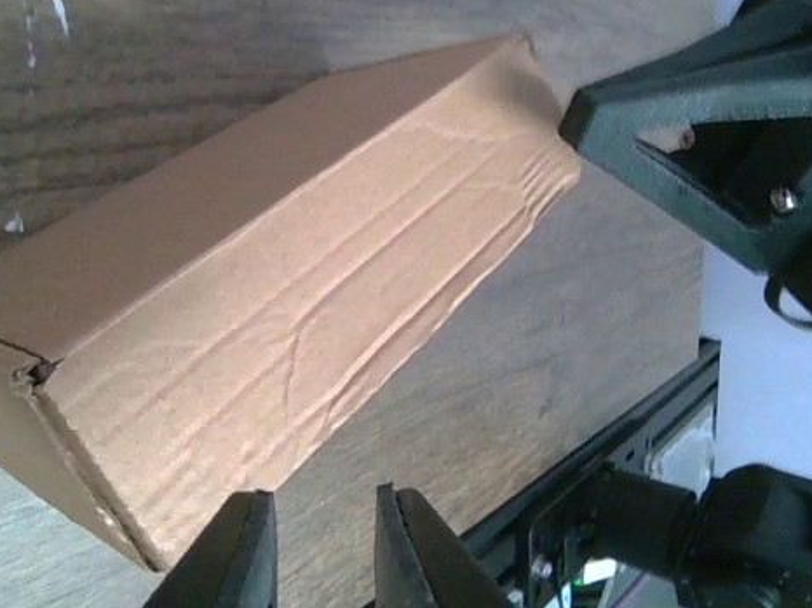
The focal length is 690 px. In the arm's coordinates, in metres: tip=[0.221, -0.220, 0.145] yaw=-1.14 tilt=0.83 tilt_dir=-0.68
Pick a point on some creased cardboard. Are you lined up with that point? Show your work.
Creased cardboard: pixel (162, 351)
Going straight down, the gripper lands at: (163, 453)
Error right in the picture ≈ 0.002 m
Error up in the picture ≈ 0.019 m
Picture right, in the arm's axes = (cos(yaw), sin(yaw)) = (cos(-1.14), sin(-1.14)) = (0.418, -0.909)
Picture up, in the arm's axes = (-sin(yaw), cos(yaw)) = (0.909, 0.418)
Move = error right × picture right + error up × picture up = 0.002 × (0.418, -0.909) + 0.019 × (0.909, 0.418) = (0.018, 0.006) m
Target = tip + move = (0.221, -0.220) + (0.018, 0.006) = (0.239, -0.214) m
Length of the move = √(0.018² + 0.006²) = 0.019 m
Lined up (within 0.02 m)? 0.019 < 0.02, so yes
